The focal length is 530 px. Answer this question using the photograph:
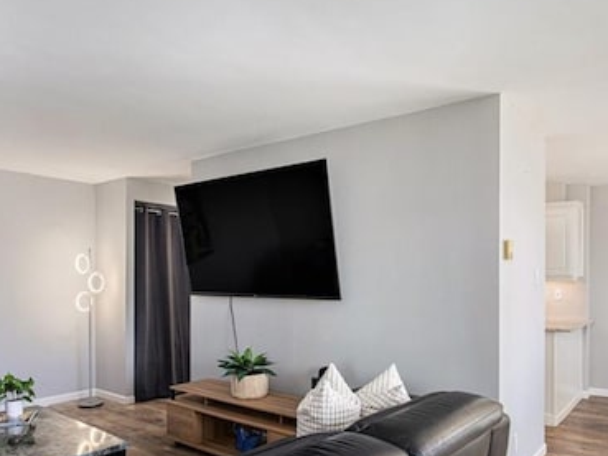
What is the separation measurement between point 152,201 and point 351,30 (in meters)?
4.08

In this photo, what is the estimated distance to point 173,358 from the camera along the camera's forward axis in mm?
5897

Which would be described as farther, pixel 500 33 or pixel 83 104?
pixel 83 104

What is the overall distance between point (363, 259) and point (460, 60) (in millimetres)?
1472

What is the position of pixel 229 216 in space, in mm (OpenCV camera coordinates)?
(-579, -81, 4272)

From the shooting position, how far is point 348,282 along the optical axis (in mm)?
3674

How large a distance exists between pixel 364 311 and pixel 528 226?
1200 mm

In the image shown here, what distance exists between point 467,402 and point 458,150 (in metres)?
1.65

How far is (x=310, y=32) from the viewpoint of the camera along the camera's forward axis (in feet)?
7.72

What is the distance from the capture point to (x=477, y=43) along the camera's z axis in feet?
7.93

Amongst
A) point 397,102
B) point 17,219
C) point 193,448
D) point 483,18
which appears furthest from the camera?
point 17,219

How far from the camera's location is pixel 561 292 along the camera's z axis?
5692 mm

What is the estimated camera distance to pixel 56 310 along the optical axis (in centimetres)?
559

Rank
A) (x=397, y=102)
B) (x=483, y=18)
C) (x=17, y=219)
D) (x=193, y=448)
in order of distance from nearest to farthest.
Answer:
1. (x=483, y=18)
2. (x=397, y=102)
3. (x=193, y=448)
4. (x=17, y=219)

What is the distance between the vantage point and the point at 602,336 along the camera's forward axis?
5733 mm

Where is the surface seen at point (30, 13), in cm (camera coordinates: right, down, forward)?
(-107, -83, 224)

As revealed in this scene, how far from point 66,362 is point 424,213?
169 inches

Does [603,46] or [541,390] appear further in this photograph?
[541,390]

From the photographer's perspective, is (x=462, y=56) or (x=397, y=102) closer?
(x=462, y=56)

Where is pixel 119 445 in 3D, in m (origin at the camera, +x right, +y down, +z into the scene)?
(-0.97, 1.15, 2.77)

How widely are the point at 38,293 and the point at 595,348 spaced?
6.01 metres

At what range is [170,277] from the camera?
596cm

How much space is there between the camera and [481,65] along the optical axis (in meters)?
2.64
